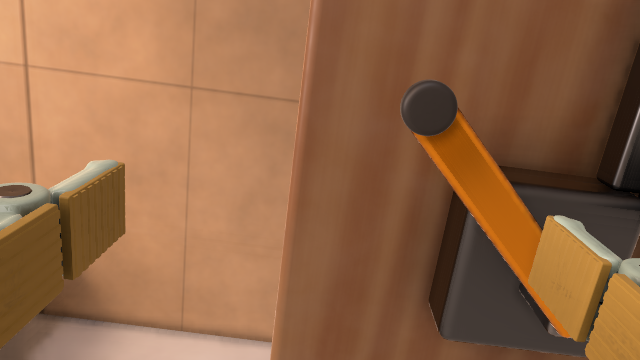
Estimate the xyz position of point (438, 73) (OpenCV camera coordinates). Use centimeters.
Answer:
(9.0, -8.1, 36.3)

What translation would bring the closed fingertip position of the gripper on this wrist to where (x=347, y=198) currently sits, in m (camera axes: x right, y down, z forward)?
(0.018, -0.003, 0.193)

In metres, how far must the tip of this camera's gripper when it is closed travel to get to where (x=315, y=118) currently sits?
0.185

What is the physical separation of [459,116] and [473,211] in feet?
0.186

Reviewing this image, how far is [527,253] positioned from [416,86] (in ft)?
0.408

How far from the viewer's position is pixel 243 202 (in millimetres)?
1241

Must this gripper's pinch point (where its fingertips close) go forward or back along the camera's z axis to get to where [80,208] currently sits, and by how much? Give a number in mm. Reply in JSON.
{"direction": "back", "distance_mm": 38}

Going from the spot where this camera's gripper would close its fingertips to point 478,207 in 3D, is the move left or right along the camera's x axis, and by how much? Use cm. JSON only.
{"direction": "right", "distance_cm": 8.5}

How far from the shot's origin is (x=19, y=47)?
113.2 cm

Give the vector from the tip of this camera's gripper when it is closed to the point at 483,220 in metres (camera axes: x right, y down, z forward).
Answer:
(0.089, 0.005, 0.070)

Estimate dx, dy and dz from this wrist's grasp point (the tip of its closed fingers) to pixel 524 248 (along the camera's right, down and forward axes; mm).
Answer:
(114, 22, 74)

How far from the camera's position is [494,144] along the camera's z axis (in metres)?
0.380

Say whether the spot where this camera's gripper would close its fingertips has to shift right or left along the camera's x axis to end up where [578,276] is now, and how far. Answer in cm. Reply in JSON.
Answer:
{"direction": "right", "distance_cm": 8.8}

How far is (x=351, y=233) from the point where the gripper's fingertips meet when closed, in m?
0.206

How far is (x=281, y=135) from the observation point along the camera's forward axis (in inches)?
46.51

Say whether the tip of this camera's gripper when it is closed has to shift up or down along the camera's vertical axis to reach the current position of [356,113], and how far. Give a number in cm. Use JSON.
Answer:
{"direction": "up", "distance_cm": 7.1}

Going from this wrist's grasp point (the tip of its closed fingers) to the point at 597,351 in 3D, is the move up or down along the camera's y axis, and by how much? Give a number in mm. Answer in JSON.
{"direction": "down", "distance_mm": 38}

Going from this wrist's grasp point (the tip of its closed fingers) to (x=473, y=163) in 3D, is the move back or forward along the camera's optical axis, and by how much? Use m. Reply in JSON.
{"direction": "forward", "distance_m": 0.059}

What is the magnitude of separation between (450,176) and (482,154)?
21 millimetres

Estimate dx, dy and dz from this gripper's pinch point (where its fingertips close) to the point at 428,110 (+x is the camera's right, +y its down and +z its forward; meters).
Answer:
(0.048, -0.053, 0.031)
